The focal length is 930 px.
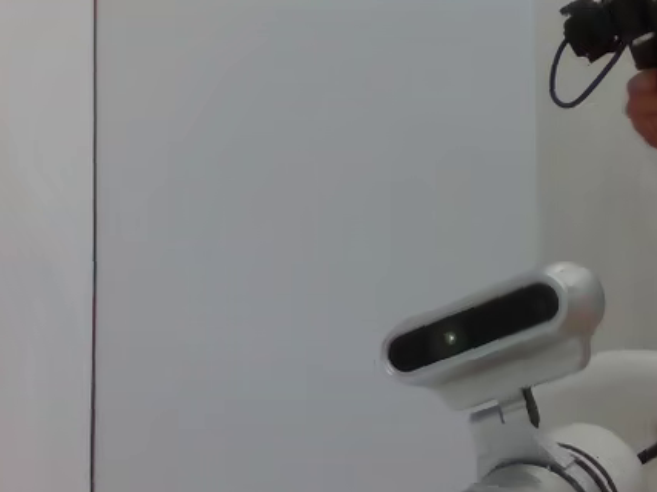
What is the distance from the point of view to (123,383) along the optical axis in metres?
0.75

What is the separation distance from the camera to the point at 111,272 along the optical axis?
2.486 feet

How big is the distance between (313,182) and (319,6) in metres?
0.15

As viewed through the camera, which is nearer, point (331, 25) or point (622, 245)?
point (331, 25)

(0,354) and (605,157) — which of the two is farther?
(605,157)

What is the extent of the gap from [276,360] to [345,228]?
0.396 ft

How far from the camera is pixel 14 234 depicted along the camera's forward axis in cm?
65.0

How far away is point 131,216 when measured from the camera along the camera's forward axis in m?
0.76

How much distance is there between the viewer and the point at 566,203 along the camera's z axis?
1.68 m

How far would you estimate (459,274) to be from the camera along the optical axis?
76.0cm

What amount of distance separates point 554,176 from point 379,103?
3.222 ft

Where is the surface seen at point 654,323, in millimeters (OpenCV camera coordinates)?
(587, 140, 1675)

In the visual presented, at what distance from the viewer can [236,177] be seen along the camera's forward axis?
2.511ft

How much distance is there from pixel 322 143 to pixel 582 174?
1027 millimetres

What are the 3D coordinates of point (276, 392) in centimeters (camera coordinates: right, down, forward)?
(-4.2, 11.8, 75.4)

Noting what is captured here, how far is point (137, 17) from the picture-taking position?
77.2 cm
